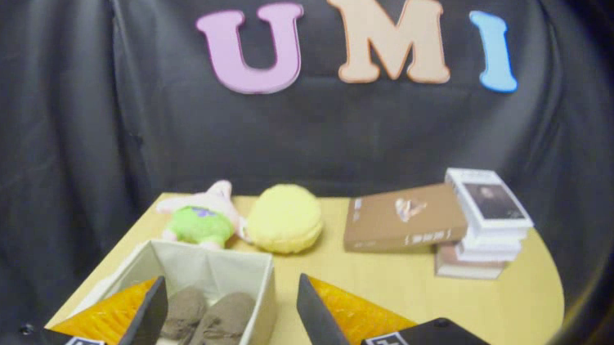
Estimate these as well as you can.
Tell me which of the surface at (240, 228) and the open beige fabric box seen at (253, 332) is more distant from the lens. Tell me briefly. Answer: The surface at (240, 228) is further.
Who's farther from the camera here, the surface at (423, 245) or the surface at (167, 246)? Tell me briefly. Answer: Farther: the surface at (423, 245)
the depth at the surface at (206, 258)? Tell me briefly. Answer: 33.8cm from the camera.
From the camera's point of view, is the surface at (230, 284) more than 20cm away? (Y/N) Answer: Y
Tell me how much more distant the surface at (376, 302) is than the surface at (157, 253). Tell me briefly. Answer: Close to 8.2cm.
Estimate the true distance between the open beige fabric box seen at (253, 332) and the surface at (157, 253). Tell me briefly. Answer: Roughly 21.8cm in a straight line.
